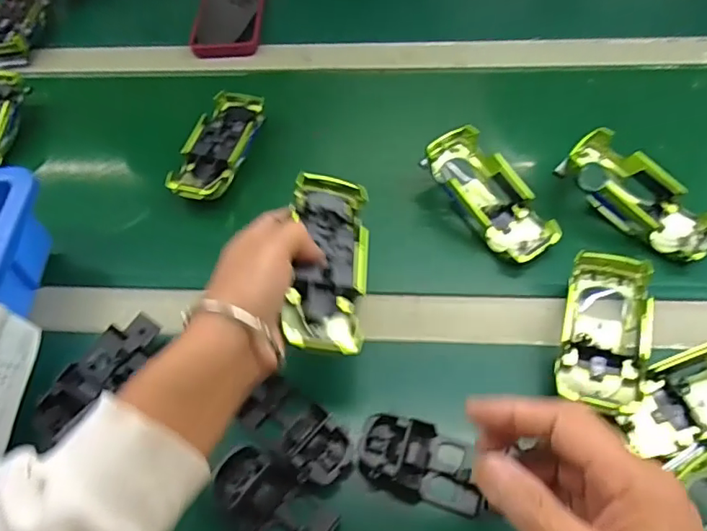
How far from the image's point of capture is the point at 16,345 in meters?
0.366

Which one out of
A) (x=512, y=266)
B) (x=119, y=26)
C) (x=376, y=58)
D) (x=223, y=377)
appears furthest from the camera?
(x=119, y=26)

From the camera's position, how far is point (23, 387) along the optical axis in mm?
366

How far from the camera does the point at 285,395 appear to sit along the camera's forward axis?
377 millimetres

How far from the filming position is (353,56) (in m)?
0.618

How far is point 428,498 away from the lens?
34.1 centimetres

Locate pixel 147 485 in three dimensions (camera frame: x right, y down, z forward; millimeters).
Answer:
(-99, 106, 248)

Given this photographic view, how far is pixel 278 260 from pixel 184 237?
24.2cm

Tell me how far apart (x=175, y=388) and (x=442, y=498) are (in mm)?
189

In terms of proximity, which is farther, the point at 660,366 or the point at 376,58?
the point at 376,58

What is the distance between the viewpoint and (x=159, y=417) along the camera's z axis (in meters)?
0.257

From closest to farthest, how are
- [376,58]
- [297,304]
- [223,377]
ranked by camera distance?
[223,377], [297,304], [376,58]

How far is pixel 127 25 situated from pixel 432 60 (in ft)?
1.628

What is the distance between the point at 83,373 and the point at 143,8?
0.659 metres

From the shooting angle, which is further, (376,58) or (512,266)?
(376,58)

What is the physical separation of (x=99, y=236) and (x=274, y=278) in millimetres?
270

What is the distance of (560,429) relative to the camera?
0.243 metres

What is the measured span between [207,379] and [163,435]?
0.111ft

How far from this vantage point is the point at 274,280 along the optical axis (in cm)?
31.0

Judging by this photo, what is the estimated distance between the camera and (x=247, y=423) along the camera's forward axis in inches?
14.46

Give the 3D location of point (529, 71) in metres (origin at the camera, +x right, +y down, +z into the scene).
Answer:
(0.198, -0.219, 0.607)

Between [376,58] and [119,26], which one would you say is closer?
[376,58]

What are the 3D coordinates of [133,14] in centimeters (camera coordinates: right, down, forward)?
(-34.2, -39.0, 80.1)
